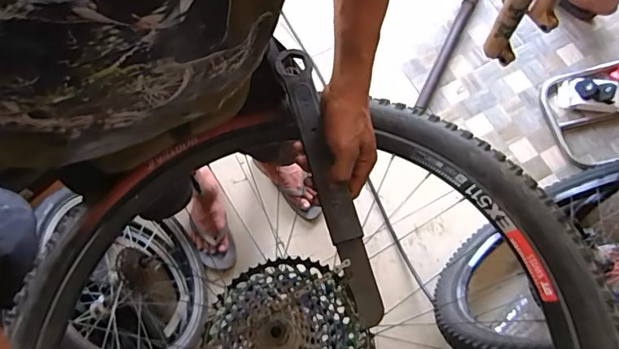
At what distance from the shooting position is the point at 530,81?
145.7cm

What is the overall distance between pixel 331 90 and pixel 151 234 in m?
0.884

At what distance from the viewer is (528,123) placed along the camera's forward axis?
55.20 inches

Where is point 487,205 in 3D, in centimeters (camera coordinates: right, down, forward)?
(22.7, 3.9, 58.6)

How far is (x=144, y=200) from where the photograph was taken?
2.186 feet

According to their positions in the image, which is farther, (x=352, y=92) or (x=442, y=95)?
(x=442, y=95)

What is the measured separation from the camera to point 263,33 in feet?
1.308

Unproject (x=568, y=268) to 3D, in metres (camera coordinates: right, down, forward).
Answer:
(0.294, 0.107, 0.520)

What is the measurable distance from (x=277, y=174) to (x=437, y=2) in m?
0.840

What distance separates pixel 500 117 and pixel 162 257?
1081mm

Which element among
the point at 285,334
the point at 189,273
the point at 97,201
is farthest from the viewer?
the point at 189,273

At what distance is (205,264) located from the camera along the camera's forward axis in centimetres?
126.4

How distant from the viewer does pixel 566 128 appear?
55.37 inches

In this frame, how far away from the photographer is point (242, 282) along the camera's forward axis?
558 mm

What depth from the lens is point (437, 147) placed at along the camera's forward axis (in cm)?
62.8

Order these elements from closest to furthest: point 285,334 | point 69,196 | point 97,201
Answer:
point 285,334
point 97,201
point 69,196

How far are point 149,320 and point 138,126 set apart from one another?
81.4 cm

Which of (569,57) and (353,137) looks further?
(569,57)

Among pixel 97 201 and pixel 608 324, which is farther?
pixel 97 201

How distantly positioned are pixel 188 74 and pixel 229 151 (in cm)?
34.9

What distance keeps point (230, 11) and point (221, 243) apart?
102.9 cm

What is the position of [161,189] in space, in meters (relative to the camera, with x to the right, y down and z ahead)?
(-0.218, 0.022, 0.675)

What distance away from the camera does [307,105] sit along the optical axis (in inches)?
22.39
